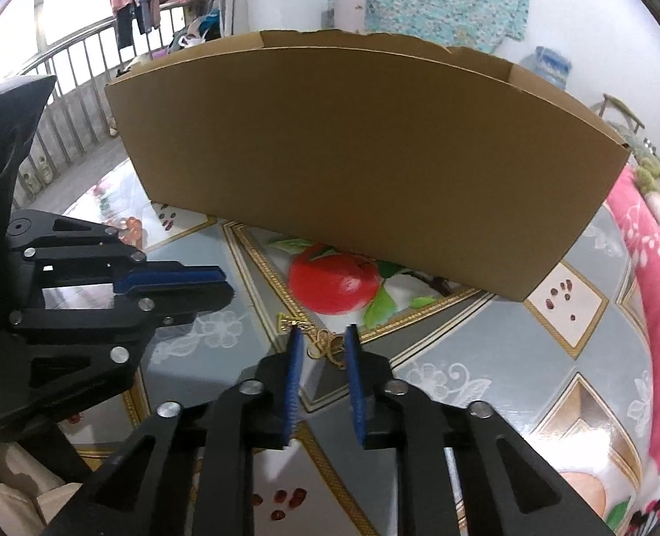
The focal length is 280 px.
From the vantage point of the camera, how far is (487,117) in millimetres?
72

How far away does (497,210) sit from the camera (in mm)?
99

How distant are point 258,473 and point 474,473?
0.277ft

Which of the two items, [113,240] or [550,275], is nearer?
[113,240]

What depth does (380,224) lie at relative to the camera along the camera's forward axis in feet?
0.436

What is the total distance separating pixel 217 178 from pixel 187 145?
0.090ft

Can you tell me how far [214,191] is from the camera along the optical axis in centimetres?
15.7

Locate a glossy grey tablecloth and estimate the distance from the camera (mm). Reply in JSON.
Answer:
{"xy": [477, 378], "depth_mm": 113}

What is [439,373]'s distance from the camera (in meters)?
0.116

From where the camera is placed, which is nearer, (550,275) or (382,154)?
(382,154)

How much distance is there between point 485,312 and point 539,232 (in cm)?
5.6

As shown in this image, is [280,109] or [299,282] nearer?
[280,109]

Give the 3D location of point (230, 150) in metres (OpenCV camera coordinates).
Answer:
(-0.050, -0.060, 0.125)

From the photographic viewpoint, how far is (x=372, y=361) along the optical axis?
0.094 m

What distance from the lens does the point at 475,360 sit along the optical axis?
11.8cm

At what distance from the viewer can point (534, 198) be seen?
0.086 m

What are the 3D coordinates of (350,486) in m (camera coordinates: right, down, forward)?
(0.009, 0.088, 0.086)

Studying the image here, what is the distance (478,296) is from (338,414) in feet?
0.328
